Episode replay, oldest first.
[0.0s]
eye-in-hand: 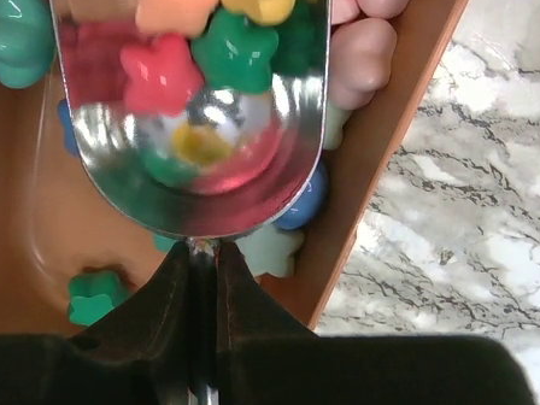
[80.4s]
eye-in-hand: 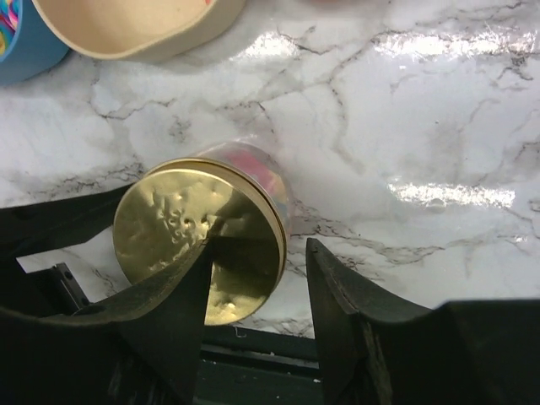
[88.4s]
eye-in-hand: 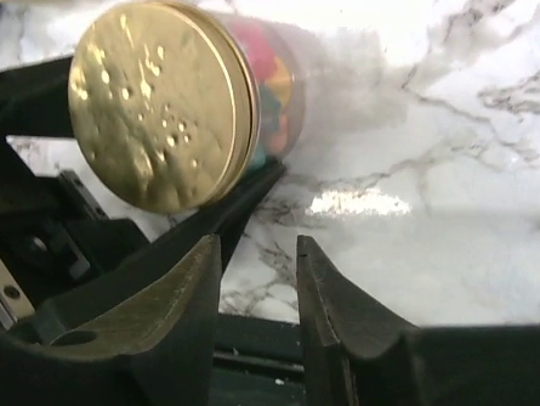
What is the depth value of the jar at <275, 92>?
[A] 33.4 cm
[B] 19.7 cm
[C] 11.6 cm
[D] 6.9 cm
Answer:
[B]
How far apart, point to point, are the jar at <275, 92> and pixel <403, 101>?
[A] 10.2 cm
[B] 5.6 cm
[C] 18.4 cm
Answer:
[B]
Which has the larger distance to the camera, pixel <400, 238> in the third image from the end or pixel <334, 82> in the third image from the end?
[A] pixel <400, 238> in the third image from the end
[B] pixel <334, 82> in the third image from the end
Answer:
[A]
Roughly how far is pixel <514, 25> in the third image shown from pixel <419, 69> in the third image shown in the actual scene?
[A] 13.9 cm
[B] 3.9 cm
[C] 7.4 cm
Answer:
[B]
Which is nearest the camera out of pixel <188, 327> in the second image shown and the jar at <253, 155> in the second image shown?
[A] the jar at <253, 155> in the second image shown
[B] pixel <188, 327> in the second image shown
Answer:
[B]
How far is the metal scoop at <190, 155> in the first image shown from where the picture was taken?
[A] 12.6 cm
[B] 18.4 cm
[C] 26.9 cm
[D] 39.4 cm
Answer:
[A]
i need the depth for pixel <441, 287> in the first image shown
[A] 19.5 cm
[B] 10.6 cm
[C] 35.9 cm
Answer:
[A]
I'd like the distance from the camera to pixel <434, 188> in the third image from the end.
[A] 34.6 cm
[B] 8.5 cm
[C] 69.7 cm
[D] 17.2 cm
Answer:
[D]
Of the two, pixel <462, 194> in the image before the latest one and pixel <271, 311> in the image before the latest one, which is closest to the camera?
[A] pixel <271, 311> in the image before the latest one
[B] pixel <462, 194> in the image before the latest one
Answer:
[B]
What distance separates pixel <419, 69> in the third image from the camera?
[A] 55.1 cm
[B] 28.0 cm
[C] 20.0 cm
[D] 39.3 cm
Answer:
[C]
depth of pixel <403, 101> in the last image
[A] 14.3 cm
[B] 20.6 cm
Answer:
[B]
